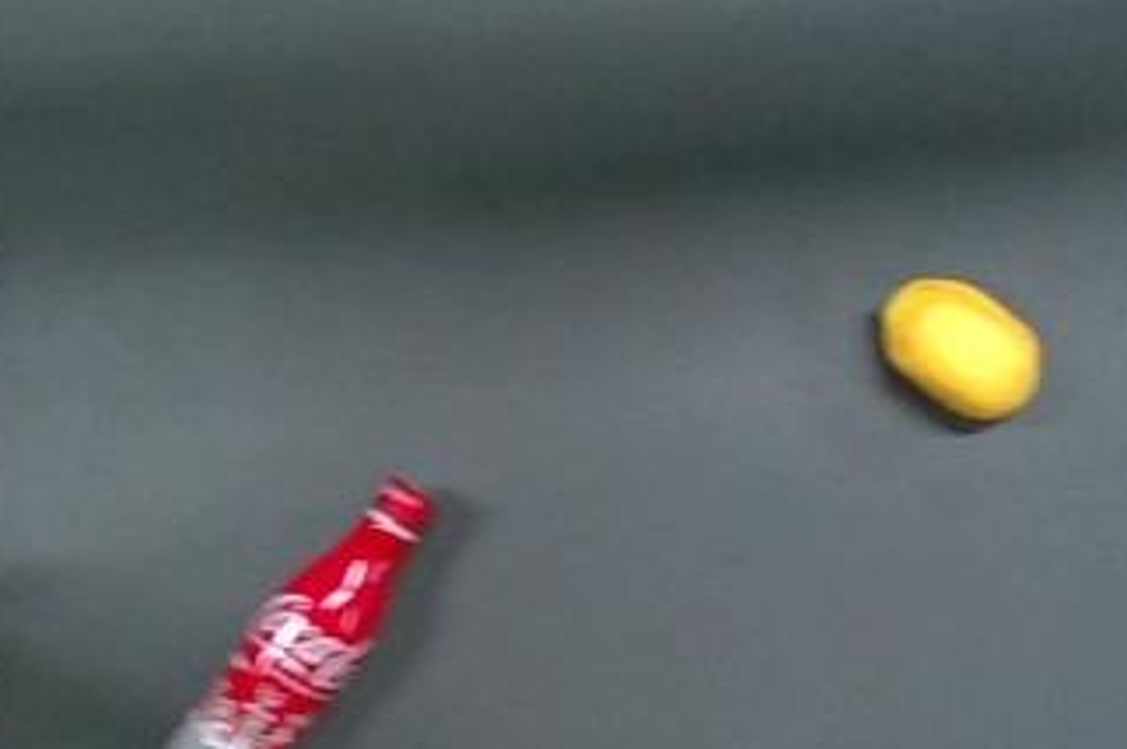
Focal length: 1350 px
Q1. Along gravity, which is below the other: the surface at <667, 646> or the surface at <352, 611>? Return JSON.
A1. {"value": "surface at <667, 646>"}

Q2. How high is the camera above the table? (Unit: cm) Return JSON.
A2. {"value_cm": 69.6}

